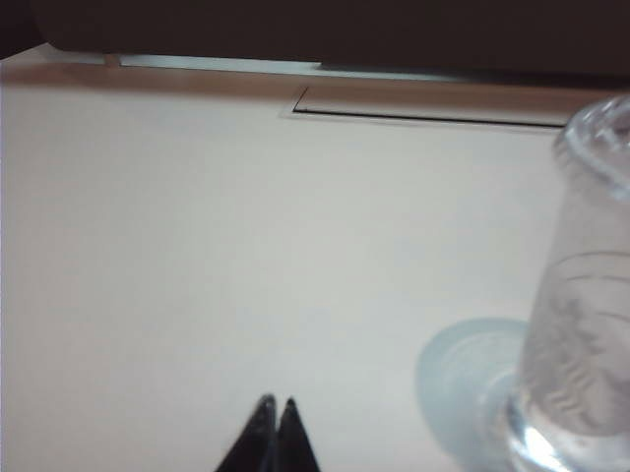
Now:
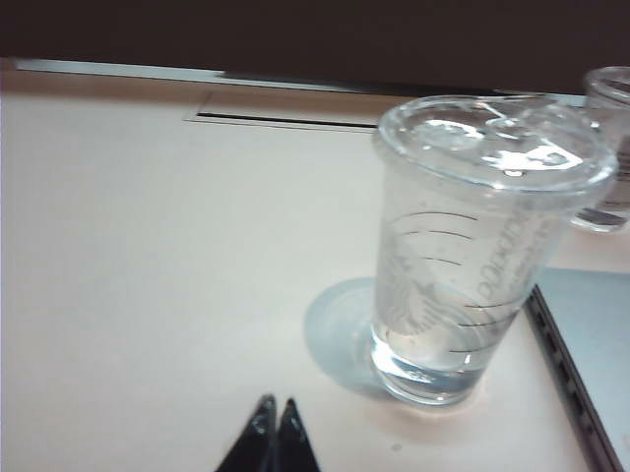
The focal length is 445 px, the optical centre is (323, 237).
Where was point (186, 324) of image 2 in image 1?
[275, 363]
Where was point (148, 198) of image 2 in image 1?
[239, 205]
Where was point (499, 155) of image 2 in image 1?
out of view
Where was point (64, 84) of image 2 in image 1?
[163, 80]
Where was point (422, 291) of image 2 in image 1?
[615, 387]
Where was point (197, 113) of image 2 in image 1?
[293, 109]
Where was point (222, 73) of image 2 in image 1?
[319, 64]
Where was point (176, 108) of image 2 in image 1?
[270, 104]
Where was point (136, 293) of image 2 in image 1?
[222, 319]
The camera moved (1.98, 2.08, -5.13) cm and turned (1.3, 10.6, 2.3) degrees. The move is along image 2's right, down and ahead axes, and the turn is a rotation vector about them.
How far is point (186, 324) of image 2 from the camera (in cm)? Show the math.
Match in image 1: (275, 363)
Lens distortion: small
With the camera's turn undone = (275, 363) rotated by (-1.3, -10.6, -2.3) degrees = (194, 383)
Shift in y = 383 - 324 = 59 px
Pixels from centre = 383 - 237 = 146 px
Depth = (focal length * move down - pixels from centre * move ahead) / shift = (445 * 2.08 - 146 * (-5.13)) / 59 = (925.6 - (-748.98)) / 59 = 1674.58 / 59 = 28.4 cm
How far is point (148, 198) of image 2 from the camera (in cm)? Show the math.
Match in image 1: (239, 205)
Lens distortion: small
With the camera's turn undone = (239, 205) rotated by (-1.3, -10.6, -2.3) degrees = (149, 219)
Shift in y = 219 - 198 = 21 px
Pixels from centre = 219 - 237 = -18 px
Depth = (focal length * move down - pixels from centre * move ahead) / shift = (445 * 2.08 - (-18) * (-5.13)) / 21 = (925.6 - 92.34) / 21 = 833.26 / 21 = 39.7 cm
